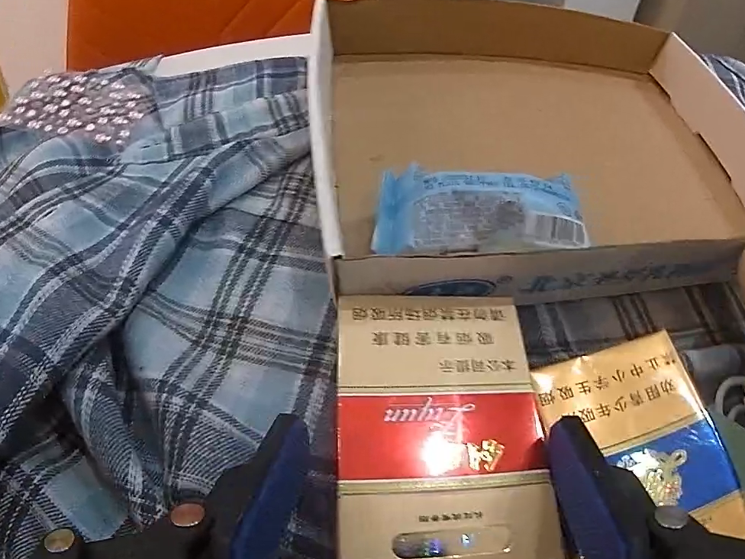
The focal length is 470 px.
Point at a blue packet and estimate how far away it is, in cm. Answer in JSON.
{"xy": [427, 210], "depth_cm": 15.0}
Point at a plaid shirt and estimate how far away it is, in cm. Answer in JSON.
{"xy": [84, 327], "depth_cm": 11.9}
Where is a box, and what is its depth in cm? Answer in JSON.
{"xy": [445, 492], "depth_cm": 10.7}
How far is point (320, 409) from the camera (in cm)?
14.6
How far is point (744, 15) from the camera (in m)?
1.011
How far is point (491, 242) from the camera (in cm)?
15.2
